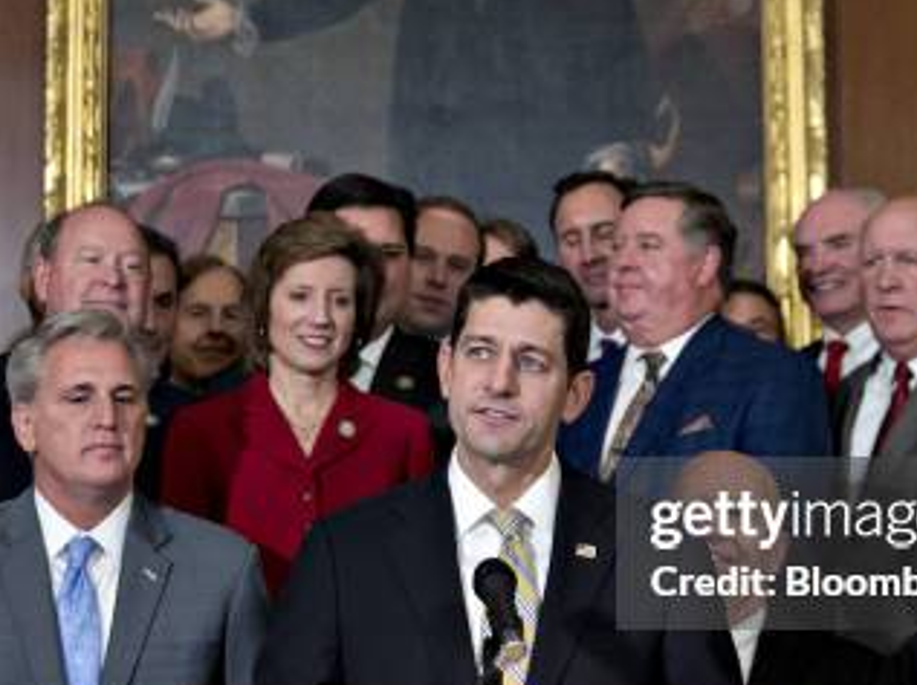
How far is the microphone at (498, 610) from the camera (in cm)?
307.4
